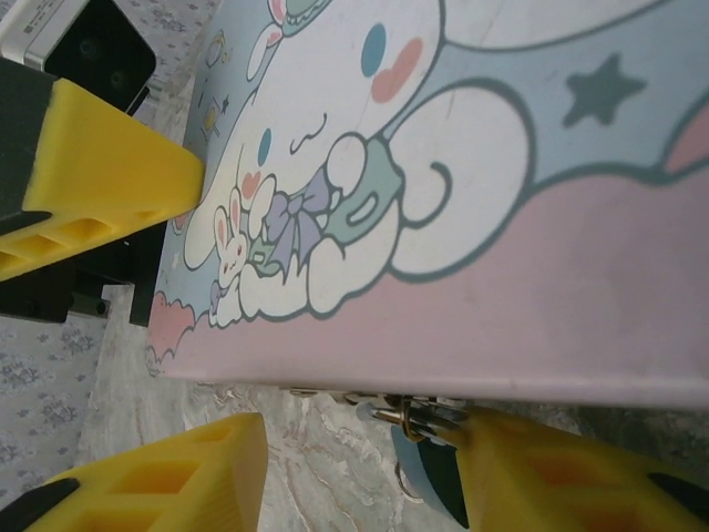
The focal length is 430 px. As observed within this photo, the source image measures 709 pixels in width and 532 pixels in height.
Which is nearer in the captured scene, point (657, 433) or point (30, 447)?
point (657, 433)

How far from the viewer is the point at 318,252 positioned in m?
0.064

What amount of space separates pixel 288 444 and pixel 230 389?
0.251 ft

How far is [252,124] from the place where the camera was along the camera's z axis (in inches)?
3.82

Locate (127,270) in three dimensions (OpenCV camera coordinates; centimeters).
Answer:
(-10.9, 0.2, 20.6)

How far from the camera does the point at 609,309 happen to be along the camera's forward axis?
3.1 cm

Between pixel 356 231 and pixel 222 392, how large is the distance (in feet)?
0.779

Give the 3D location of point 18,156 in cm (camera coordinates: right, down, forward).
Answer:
(-7.8, -2.5, 9.9)

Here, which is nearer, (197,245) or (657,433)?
(657,433)

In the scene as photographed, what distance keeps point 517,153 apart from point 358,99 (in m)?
0.031

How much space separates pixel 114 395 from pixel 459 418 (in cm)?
54.8

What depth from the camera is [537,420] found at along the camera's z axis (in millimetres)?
106

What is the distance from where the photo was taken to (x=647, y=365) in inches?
1.12

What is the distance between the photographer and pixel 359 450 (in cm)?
15.6

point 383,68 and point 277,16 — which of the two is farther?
point 277,16

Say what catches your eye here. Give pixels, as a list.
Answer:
- thin metal ring [402,488]

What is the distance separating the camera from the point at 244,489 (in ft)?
0.256

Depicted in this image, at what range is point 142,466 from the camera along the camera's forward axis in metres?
0.070
